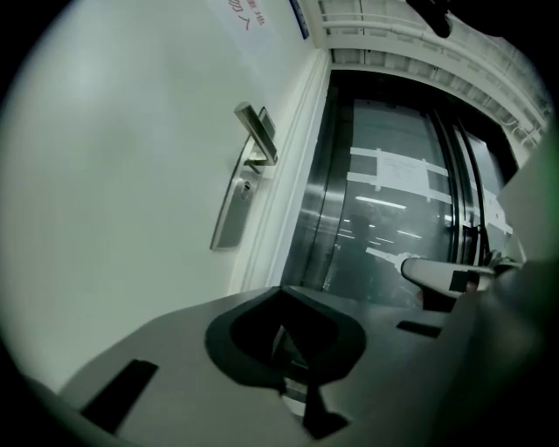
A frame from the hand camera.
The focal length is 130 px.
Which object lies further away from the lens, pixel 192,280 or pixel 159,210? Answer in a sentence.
Measured from the camera, the farther of pixel 192,280 and pixel 159,210 is pixel 192,280.
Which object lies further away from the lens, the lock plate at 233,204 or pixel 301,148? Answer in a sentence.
Measured from the camera, the farther of the lock plate at 233,204 and pixel 301,148 is pixel 301,148.
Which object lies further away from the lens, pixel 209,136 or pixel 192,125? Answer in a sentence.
Measured from the camera, the farther of pixel 209,136 and pixel 192,125 is pixel 209,136.
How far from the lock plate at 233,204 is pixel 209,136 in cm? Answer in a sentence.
A string stretched from pixel 209,136 to the lock plate at 233,204 would measure 12.5 centimeters.
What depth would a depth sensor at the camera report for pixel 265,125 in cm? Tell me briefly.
The z-distance from the camera to pixel 265,125 is 26.4 centimeters.
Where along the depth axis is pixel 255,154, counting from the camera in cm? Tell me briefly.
Pixel 255,154 lies at roughly 24.8 centimeters from the camera.
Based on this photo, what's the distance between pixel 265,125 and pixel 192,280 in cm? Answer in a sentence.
Measured in 3D, the distance from pixel 265,125 to pixel 192,280 is 35.7 centimeters.
